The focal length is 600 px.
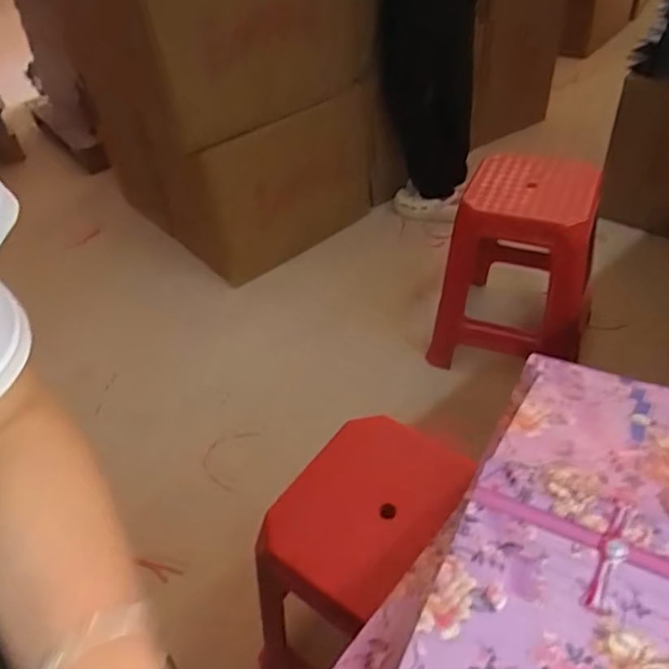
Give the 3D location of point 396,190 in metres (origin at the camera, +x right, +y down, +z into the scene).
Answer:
(0.223, -0.517, 2.159)

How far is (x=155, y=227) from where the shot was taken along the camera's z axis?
2501 millimetres

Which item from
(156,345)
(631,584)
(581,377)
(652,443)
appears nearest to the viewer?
(631,584)

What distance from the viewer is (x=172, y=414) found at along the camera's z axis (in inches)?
85.07

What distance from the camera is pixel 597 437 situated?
1.319 ft

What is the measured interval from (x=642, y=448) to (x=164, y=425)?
1.968 m

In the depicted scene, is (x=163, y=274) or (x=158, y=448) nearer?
(x=158, y=448)

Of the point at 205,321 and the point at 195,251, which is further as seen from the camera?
the point at 195,251

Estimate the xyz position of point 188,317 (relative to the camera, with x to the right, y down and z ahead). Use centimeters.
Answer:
(-55.3, -6.6, 228.6)

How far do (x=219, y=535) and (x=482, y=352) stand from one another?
78.8 centimetres

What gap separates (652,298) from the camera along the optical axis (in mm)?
1706

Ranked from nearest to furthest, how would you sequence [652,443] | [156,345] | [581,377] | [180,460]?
1. [652,443]
2. [581,377]
3. [180,460]
4. [156,345]

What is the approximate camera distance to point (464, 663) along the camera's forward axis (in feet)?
1.011

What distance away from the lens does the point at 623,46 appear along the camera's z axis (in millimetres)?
2383

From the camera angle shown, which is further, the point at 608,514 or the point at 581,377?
the point at 581,377

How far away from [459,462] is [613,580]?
518 mm

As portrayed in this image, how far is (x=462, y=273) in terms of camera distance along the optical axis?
1.513 m

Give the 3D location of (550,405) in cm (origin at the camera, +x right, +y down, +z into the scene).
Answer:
(15.6, 5.1, 43.6)

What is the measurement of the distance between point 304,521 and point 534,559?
21.29 inches

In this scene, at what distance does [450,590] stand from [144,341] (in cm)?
214.1

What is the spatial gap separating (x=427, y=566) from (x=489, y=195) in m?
1.142

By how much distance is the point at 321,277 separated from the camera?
200.8cm

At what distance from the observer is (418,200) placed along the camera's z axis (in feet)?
6.949
